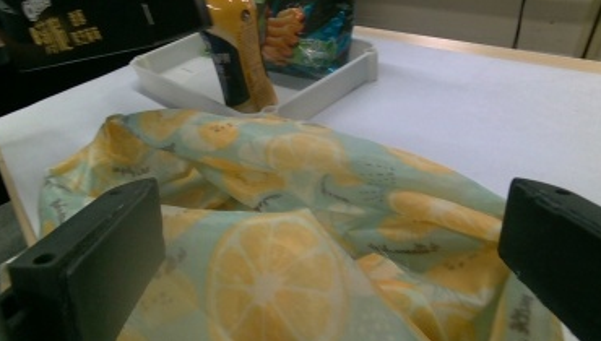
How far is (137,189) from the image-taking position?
0.084 metres

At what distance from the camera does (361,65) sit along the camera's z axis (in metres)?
0.411

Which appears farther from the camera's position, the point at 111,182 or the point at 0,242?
the point at 0,242

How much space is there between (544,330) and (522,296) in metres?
0.012

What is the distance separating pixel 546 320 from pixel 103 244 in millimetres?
126

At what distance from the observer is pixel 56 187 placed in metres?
0.205

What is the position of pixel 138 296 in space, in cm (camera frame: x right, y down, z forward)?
(-3.6, 2.8, 7.9)

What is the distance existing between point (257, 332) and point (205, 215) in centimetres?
4.8

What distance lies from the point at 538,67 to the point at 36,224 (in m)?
0.546

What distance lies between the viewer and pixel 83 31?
231 mm

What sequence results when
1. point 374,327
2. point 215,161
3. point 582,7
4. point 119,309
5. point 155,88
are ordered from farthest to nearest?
point 582,7, point 155,88, point 215,161, point 374,327, point 119,309

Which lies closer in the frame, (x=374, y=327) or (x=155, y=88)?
(x=374, y=327)

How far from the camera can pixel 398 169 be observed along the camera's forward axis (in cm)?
16.2

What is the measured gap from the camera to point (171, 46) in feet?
1.832

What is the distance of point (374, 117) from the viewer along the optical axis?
370 millimetres

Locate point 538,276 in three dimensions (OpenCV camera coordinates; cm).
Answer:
(5.4, 2.4, 8.0)

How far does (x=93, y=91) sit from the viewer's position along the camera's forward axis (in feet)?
1.813

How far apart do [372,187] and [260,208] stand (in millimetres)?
67

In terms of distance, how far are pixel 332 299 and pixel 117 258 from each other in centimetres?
5.8

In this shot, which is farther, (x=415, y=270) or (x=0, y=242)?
(x=0, y=242)

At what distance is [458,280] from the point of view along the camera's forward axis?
140 mm

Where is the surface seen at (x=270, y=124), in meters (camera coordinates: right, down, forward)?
(-0.018, -0.028, 0.210)

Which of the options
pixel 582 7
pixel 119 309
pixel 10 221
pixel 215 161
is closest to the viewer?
pixel 119 309
